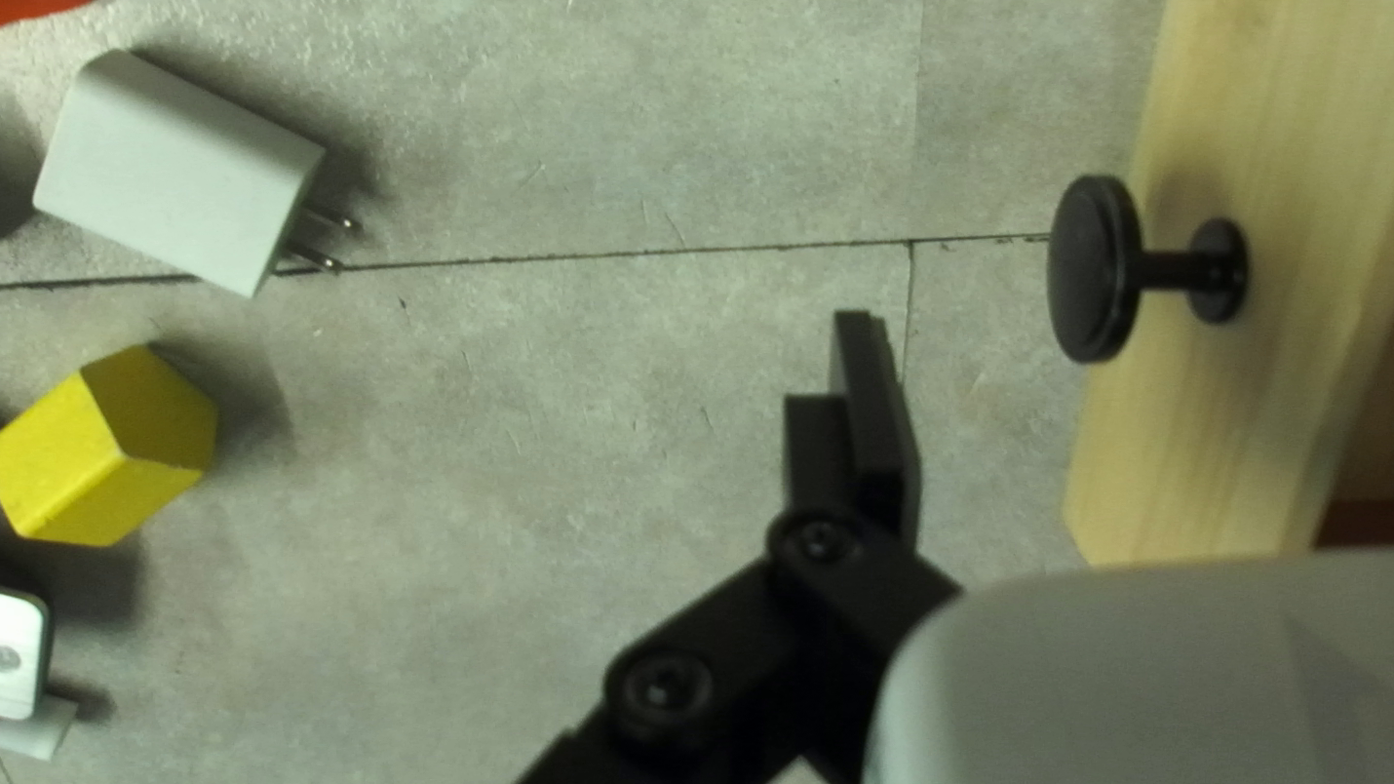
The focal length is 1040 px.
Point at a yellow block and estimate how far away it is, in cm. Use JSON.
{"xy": [101, 443], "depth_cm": 26.2}
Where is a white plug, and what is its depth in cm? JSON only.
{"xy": [181, 173], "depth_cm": 24.5}
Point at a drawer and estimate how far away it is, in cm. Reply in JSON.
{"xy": [1302, 45], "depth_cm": 14.7}
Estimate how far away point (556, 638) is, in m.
0.354
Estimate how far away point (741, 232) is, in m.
0.292
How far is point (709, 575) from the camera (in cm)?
34.7
